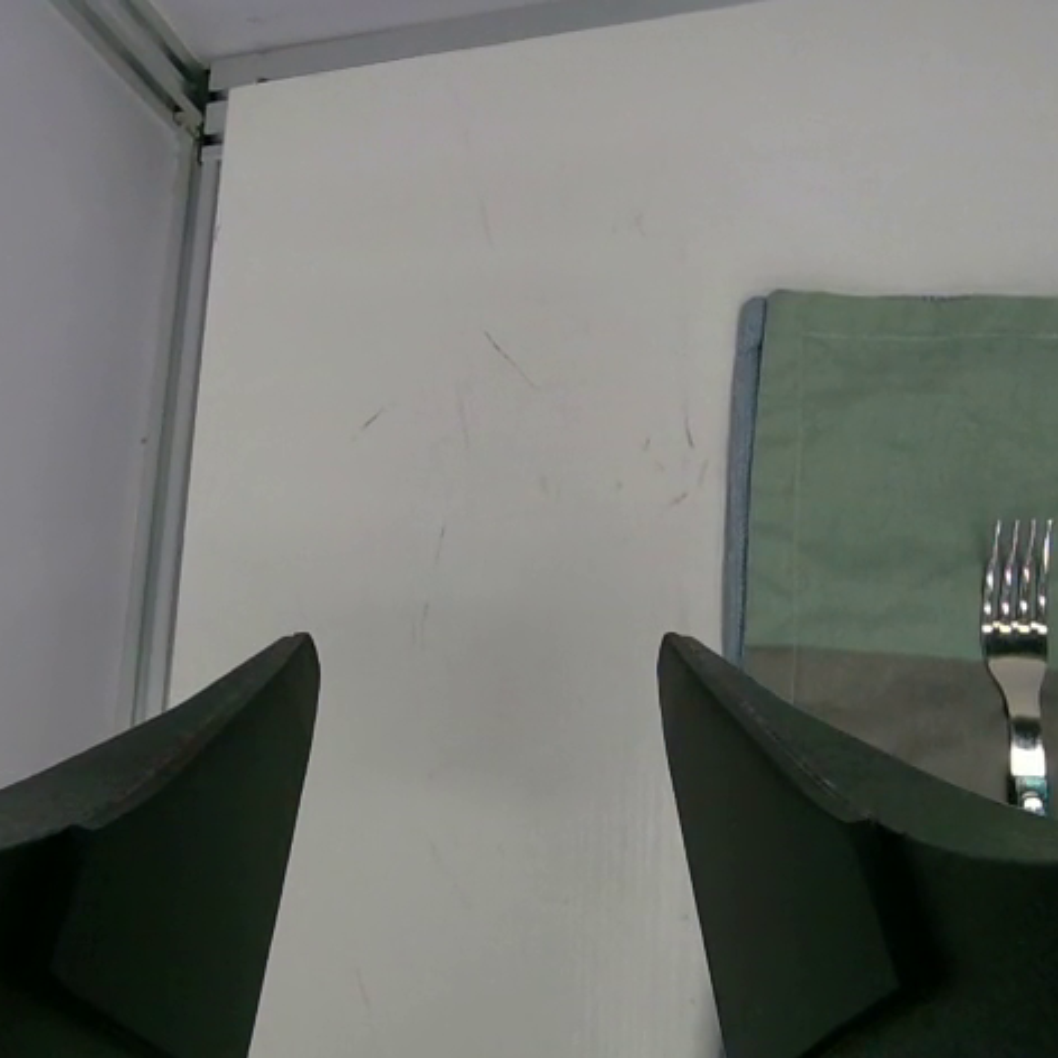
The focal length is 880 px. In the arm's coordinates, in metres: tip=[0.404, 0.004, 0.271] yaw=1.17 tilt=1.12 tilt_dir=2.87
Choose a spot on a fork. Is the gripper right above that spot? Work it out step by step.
Fork: at (1014, 588)
Spot straight below the gripper: (648, 709)
Error right in the picture ≈ 0.150 m
Error up in the picture ≈ 0.045 m
Picture right, in the arm's axes = (cos(yaw), sin(yaw)) = (cos(1.17), sin(1.17)) = (0.390, 0.921)
Picture up, in the arm's axes = (-sin(yaw), cos(yaw)) = (-0.921, 0.390)
Move = error right × picture right + error up × picture up = 0.150 × (0.390, 0.921) + 0.045 × (-0.921, 0.390) = (0.017, 0.156) m
Goal = tip + move = (0.404, 0.004) + (0.017, 0.156) = (0.421, 0.160) m
Length of the move = √(0.017² + 0.156²) = 0.157 m
Lined up (within 0.02 m)? 0.157 ≥ 0.02, so no
